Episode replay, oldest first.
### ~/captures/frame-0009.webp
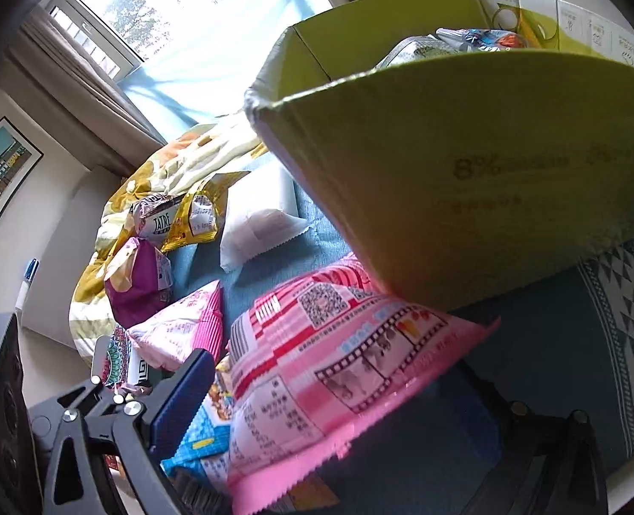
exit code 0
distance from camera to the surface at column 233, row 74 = 112.4 centimeters.
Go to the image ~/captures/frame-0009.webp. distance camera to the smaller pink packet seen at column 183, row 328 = 17.4 centimeters.
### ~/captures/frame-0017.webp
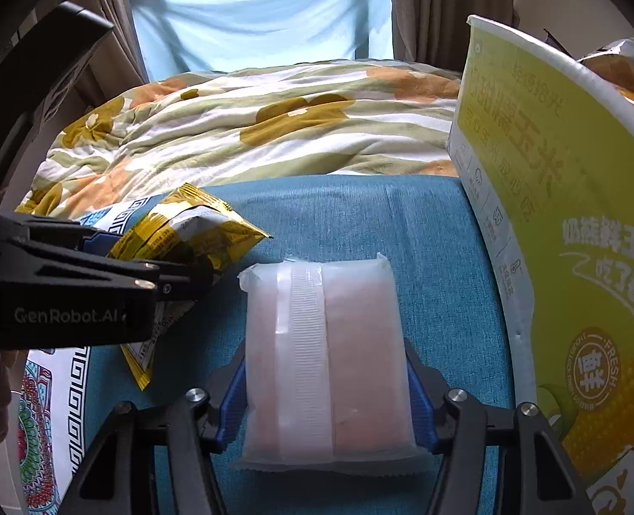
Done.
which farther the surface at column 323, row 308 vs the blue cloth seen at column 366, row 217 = The blue cloth seen at column 366, row 217.
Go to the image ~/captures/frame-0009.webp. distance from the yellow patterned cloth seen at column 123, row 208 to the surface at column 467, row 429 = 134.4 centimeters.
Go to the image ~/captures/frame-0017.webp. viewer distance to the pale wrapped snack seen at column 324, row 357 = 9.1 centimeters.
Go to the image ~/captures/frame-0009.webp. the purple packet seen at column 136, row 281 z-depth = 21.5 centimeters.
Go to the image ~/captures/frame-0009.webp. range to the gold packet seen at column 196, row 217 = 24.2 centimeters.
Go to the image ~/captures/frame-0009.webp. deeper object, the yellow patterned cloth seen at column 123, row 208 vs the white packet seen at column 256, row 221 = The yellow patterned cloth.
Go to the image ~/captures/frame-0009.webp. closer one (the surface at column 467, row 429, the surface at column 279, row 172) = The surface at column 467, row 429.
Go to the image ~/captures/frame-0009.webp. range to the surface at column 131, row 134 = 107.8 centimeters.
